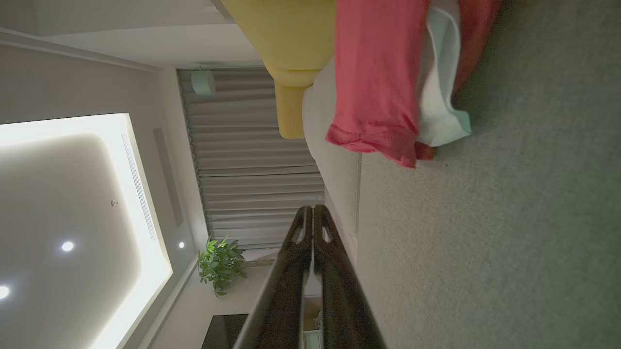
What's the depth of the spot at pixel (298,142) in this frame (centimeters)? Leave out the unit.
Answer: 370.5
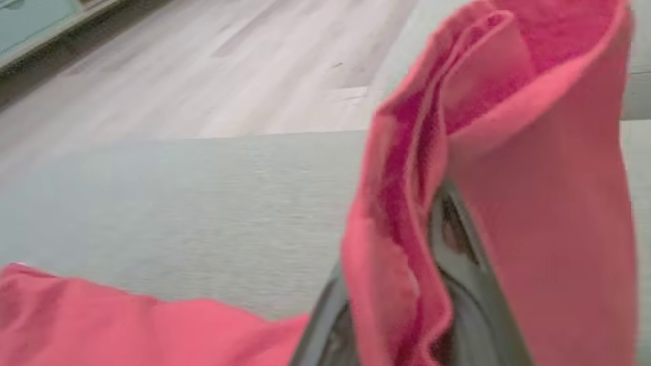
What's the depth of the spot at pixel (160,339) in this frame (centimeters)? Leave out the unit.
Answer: 23.8
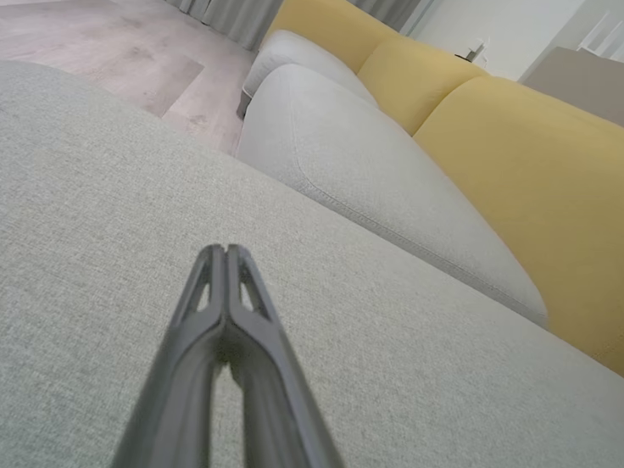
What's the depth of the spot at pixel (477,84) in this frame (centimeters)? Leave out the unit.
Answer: 155.0
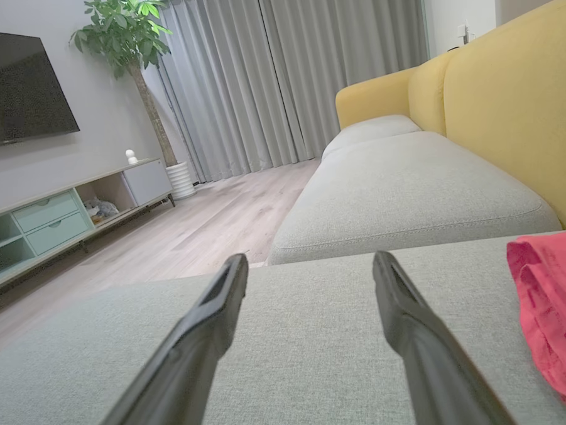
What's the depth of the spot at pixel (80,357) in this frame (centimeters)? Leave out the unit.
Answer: 36.6
